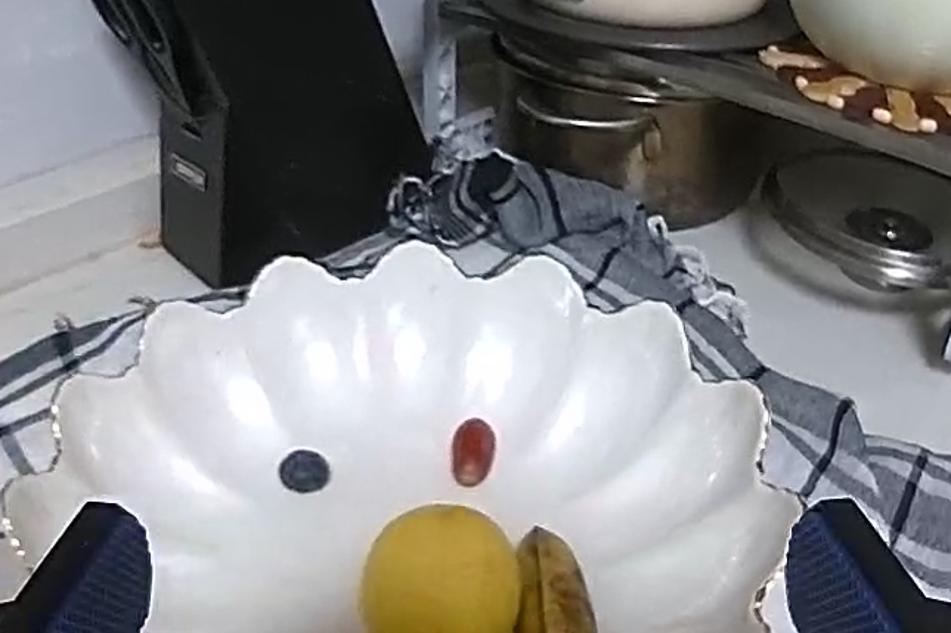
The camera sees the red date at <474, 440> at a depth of three hundred ninety millimetres.
